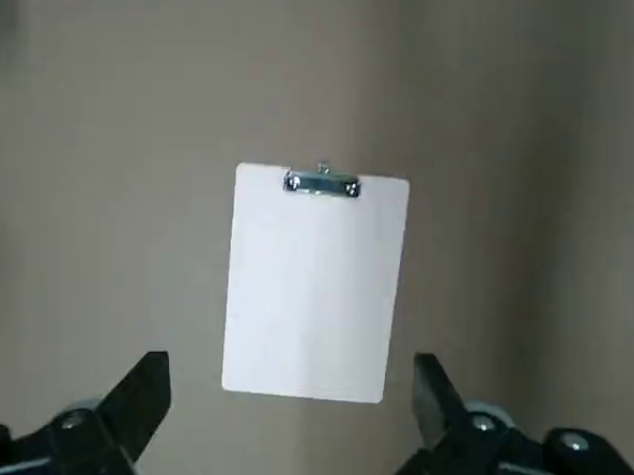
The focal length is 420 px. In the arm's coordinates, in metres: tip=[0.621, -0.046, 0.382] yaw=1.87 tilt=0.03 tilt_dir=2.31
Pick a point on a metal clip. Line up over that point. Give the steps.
Metal clip: at (315, 182)
Going straight down, the gripper lands at: (305, 231)
Error right in the picture ≈ 0.014 m
Error up in the picture ≈ 0.063 m
Picture right, in the arm's axes = (cos(yaw), sin(yaw)) = (cos(1.87), sin(1.87)) = (-0.295, 0.956)
Picture up, in the arm's axes = (-sin(yaw), cos(yaw)) = (-0.956, -0.295)
Move = error right × picture right + error up × picture up = 0.014 × (-0.295, 0.956) + 0.063 × (-0.956, -0.295) = (-0.064, -0.005) m
Target = tip + move = (0.621, -0.046) + (-0.064, -0.005) = (0.557, -0.051) m
Length of the move = √((-0.064)² + (-0.005)²) = 0.064 m
Already lined up (within 0.02 m)? 0.064 ≥ 0.02, so no
